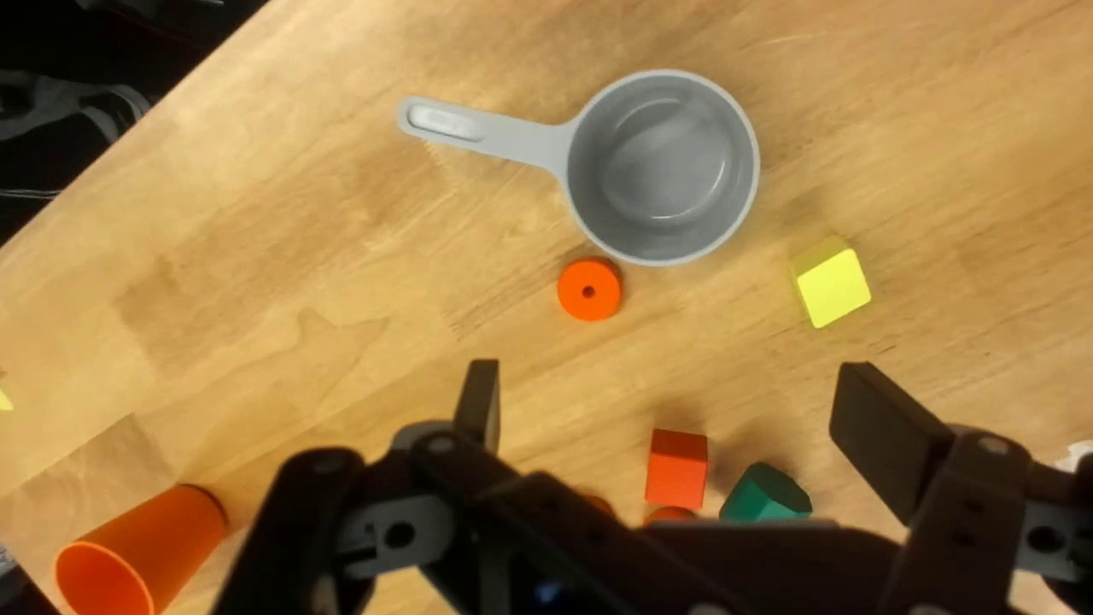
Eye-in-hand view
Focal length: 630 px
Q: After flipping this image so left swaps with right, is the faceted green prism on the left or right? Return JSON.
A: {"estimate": "left"}
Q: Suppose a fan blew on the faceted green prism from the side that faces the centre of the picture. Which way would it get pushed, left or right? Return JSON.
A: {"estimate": "right"}
